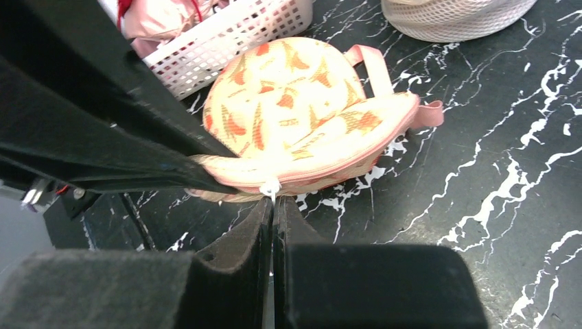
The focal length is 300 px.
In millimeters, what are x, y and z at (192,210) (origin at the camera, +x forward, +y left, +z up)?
(353, 117, -51)

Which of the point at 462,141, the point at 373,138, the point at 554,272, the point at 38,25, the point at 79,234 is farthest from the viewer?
the point at 79,234

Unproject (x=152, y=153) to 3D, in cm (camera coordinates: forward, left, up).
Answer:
(12.3, 5.8, 0.6)

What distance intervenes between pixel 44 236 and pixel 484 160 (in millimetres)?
568

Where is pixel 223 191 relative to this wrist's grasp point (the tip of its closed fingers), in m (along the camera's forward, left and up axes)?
(0.003, 0.027, 0.005)

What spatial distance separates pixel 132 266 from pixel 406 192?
0.901ft

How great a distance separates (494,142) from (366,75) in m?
0.144

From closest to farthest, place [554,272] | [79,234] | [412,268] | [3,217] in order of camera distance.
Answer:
[412,268] < [554,272] < [79,234] < [3,217]

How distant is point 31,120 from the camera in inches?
3.39

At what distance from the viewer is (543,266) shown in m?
0.225

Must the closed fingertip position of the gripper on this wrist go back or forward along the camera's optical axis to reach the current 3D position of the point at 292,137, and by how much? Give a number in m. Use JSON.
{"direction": "forward", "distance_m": 0.094}

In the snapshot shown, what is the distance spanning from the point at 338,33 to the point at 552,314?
33.7cm

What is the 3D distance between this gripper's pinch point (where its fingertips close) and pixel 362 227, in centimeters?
15.6

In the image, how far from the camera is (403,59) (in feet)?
1.059

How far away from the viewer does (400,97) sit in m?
0.157

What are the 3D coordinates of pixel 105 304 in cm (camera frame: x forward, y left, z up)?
(3.0, 1.9, -1.4)

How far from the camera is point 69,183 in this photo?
0.135m

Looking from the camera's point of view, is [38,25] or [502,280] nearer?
[38,25]

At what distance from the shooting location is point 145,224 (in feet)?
1.212

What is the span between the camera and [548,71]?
0.269m

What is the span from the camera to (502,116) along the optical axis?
0.270 metres

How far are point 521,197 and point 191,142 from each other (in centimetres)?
26.2

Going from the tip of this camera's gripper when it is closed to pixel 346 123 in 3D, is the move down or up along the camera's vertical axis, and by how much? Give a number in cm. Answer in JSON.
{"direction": "up", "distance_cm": 4.1}

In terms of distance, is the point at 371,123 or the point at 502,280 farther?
the point at 502,280

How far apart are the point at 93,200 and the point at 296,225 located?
1.387 feet

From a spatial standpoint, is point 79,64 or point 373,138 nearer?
point 79,64

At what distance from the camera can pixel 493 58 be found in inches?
11.41
